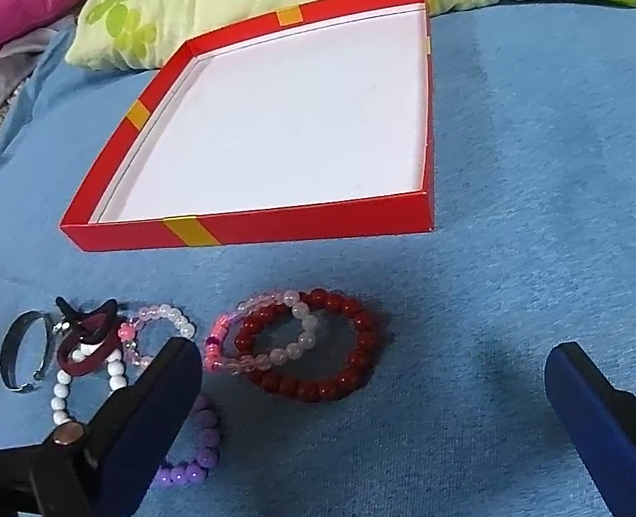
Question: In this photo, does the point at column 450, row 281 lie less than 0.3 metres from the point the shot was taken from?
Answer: yes

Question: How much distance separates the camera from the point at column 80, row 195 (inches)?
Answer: about 12.1 inches

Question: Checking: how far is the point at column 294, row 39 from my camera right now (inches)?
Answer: about 15.2 inches

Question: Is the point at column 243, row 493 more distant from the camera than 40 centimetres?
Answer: no

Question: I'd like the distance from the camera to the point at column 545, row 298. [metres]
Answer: about 0.174 metres

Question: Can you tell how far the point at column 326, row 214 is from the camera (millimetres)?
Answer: about 217 millimetres

